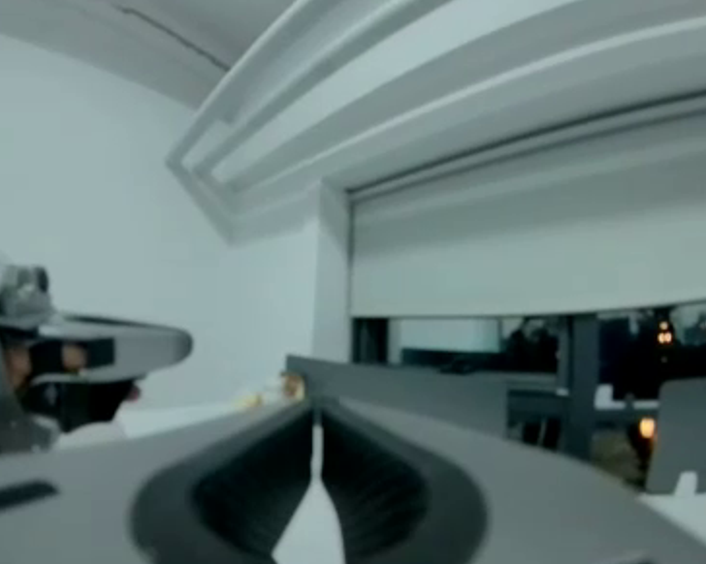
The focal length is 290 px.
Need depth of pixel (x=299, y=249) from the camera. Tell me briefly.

About 130.7 cm.

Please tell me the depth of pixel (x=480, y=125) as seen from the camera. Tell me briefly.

88.1 cm or so.

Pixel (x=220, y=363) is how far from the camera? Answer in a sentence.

I'd estimate 161.6 cm.

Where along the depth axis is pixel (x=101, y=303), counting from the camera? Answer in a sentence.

Its depth is about 113.6 cm.

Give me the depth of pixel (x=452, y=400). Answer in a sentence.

It's about 71.5 cm away.

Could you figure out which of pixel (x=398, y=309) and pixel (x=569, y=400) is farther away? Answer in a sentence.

That would be pixel (x=398, y=309).

